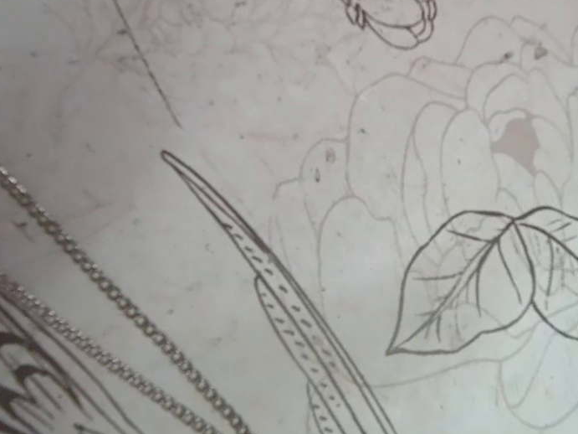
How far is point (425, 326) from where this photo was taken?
115mm

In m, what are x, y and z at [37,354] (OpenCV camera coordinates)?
(-0.042, 0.022, 0.105)

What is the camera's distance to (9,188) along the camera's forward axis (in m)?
0.111

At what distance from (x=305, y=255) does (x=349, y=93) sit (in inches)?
1.40

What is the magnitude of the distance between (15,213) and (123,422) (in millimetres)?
40

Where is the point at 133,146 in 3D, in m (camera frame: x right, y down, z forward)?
(-0.029, -0.013, 0.115)

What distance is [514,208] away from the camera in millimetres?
124

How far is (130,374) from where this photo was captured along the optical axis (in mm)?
106

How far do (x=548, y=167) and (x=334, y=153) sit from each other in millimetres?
53

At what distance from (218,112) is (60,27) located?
3.3cm

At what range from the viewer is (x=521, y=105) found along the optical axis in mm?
130

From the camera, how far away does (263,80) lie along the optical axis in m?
0.122

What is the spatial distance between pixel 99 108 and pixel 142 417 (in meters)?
0.055

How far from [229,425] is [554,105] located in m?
0.101

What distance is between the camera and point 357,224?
0.387 ft

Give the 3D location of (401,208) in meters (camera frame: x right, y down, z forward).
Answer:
(0.025, -0.002, 0.120)

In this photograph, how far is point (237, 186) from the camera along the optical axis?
4.58 inches

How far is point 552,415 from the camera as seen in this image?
0.377ft
